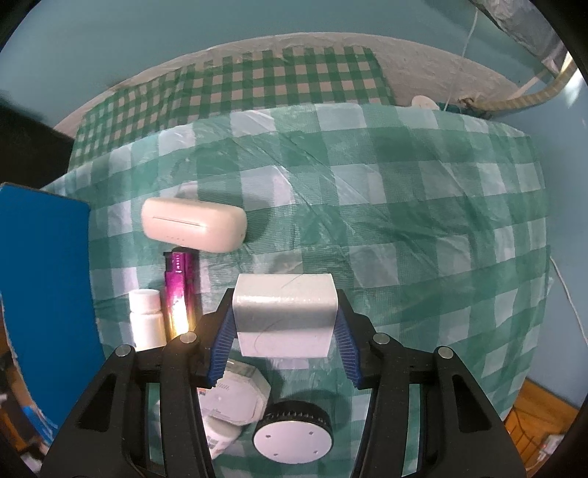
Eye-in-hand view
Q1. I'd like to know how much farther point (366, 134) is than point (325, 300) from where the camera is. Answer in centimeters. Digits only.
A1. 4.5

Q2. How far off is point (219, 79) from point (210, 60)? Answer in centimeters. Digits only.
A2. 10.0

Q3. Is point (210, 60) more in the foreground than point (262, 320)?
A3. No

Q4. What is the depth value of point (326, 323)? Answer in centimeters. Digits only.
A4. 10.3

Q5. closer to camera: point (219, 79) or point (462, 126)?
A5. point (462, 126)

